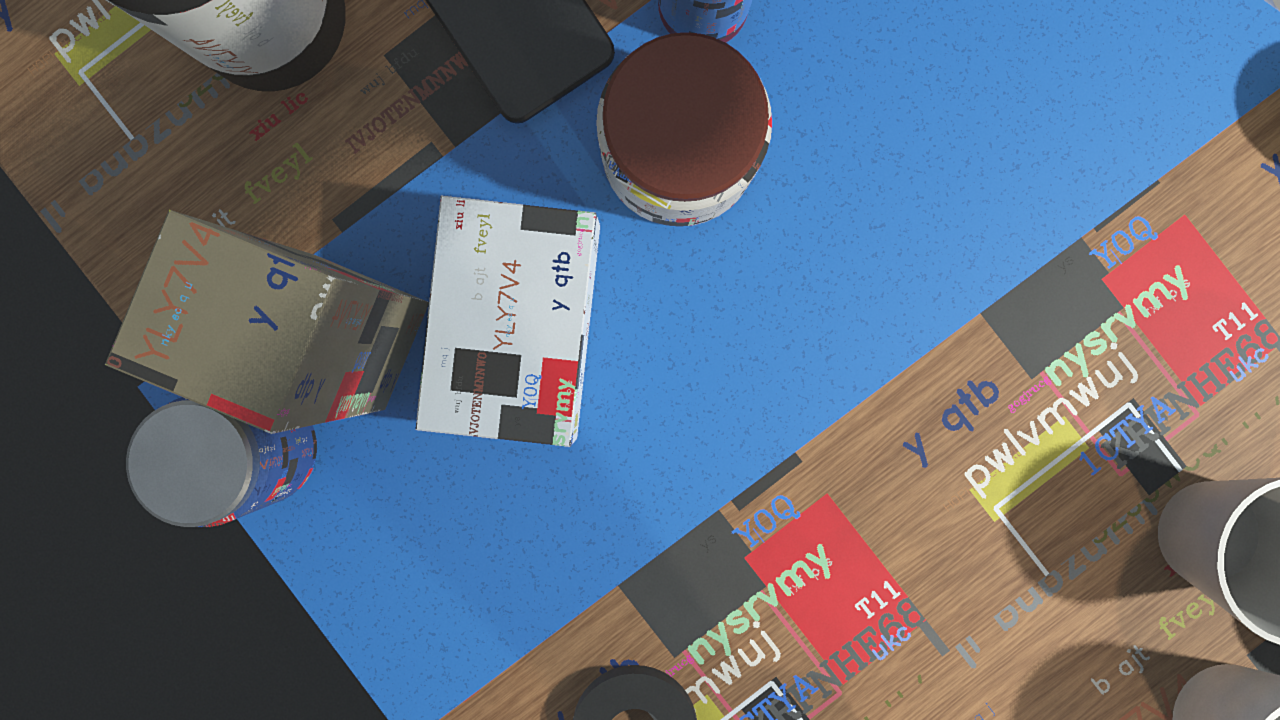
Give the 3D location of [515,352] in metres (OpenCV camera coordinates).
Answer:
(-0.064, -0.004, 0.621)

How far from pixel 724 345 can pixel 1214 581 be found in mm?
278

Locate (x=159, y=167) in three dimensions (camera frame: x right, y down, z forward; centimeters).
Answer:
(-27.2, -10.9, 68.9)

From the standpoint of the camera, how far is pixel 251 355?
47.5cm

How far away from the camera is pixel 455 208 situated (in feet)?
2.037

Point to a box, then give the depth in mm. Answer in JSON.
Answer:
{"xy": [263, 329], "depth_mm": 475}

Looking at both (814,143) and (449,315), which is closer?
(449,315)

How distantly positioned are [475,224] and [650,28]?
16.3 centimetres

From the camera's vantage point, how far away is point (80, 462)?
1.547 meters

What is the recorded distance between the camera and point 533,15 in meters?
0.679

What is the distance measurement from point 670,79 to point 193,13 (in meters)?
0.218

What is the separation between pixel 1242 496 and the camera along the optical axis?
59.9cm

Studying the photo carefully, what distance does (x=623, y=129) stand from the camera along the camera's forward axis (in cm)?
58.7

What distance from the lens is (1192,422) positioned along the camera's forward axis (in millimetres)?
689

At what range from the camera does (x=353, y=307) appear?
1.711 feet

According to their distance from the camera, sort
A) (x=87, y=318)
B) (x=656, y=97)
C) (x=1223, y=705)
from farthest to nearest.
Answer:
1. (x=87, y=318)
2. (x=1223, y=705)
3. (x=656, y=97)

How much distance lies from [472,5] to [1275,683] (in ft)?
1.824

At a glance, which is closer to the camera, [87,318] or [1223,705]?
[1223,705]
